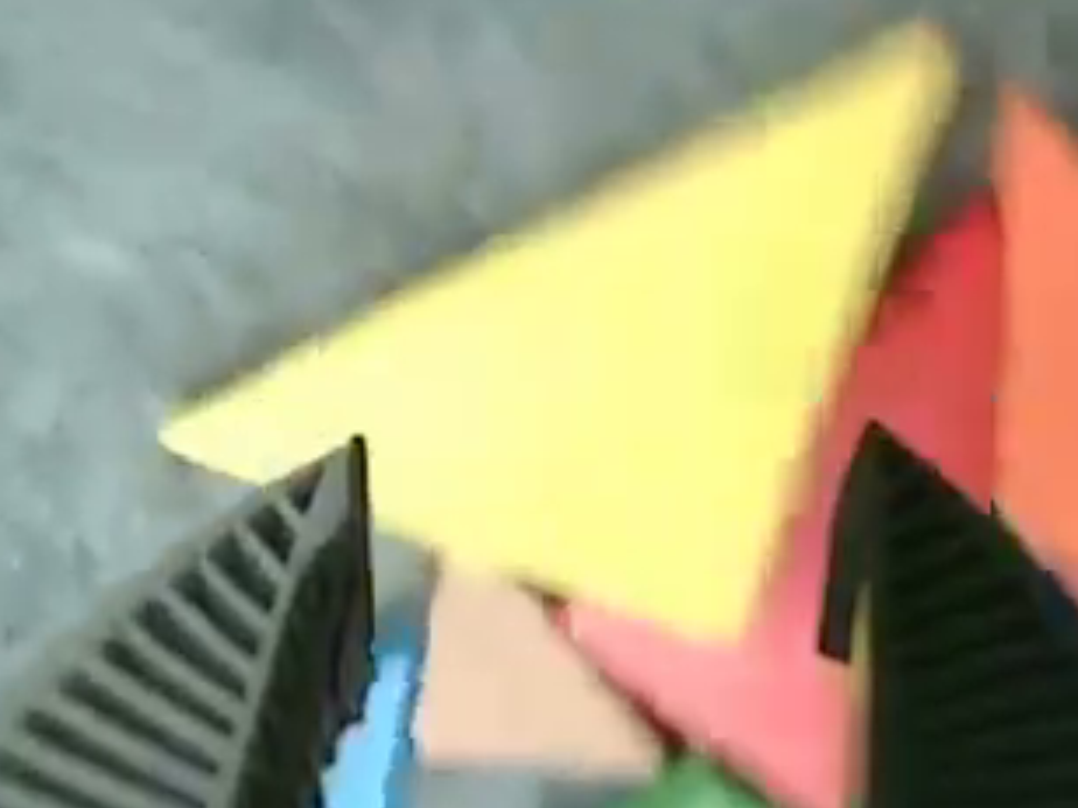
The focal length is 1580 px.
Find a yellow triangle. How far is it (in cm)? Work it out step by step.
Location: (586, 404)
Endpoints: (544, 223), (748, 605)
Size in the image = √((748 − 544)² + (605 − 223)²) = 433 px
Physical size ≈ 4.9 cm
Depth = focal length × physical size / size in the image = 1580 × 4.9 / 433 = 17.9 cm
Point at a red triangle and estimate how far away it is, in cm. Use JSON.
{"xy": [757, 701], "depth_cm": 18.8}
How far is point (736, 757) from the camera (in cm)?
19.2
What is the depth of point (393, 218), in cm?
17.8
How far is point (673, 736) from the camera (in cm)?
20.0
